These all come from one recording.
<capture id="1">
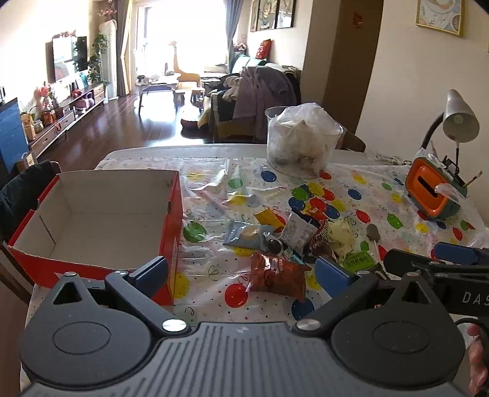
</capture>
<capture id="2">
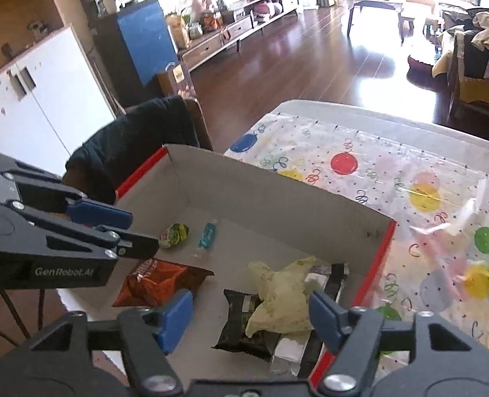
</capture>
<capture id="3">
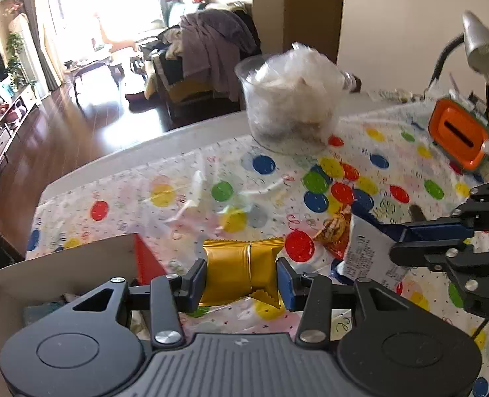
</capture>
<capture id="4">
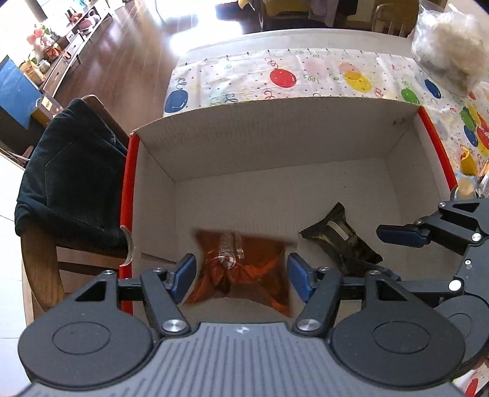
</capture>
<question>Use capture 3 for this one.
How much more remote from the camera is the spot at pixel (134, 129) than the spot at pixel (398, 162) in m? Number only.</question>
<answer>1.516</answer>
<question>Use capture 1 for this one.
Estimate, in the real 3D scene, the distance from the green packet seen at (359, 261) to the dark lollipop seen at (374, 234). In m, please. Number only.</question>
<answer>0.119</answer>
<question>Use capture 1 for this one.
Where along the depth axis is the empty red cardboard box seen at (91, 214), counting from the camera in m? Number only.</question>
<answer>0.430</answer>
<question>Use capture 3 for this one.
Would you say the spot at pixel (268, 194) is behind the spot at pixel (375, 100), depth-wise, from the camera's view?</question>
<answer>No.</answer>
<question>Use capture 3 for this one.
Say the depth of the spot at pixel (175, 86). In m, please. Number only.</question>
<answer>1.705</answer>
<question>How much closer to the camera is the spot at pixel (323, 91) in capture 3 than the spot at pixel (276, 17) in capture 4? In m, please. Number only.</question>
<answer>1.006</answer>
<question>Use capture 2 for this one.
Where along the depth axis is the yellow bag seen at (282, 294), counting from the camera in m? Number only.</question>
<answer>0.246</answer>
